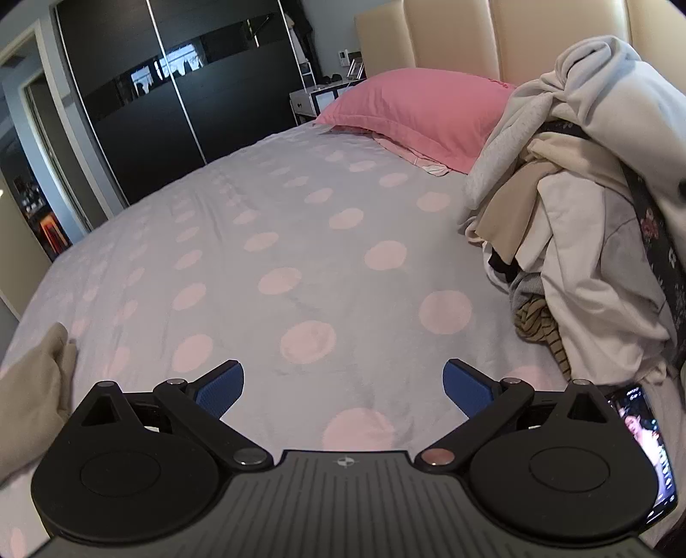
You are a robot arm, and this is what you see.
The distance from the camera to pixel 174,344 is 0.4 metres.
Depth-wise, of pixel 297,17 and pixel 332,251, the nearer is pixel 332,251.
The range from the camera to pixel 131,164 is 2.0 metres.
